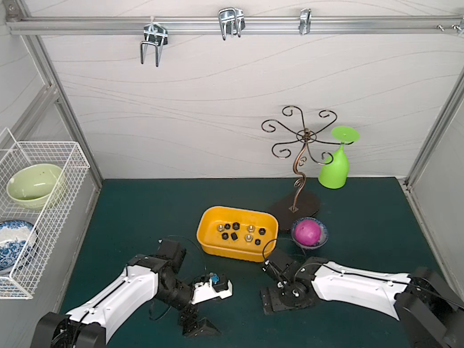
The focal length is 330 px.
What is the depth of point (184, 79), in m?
0.95
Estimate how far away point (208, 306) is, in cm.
72.1
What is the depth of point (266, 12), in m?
0.82
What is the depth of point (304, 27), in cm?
79.1
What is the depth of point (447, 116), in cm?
103.1
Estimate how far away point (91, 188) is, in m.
1.23
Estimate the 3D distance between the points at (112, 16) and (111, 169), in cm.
54.6
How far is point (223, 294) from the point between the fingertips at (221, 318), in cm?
11.0
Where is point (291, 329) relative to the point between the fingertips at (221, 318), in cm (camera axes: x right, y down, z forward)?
18.4, 5.8, 8.4
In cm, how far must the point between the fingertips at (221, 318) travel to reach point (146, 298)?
25.6
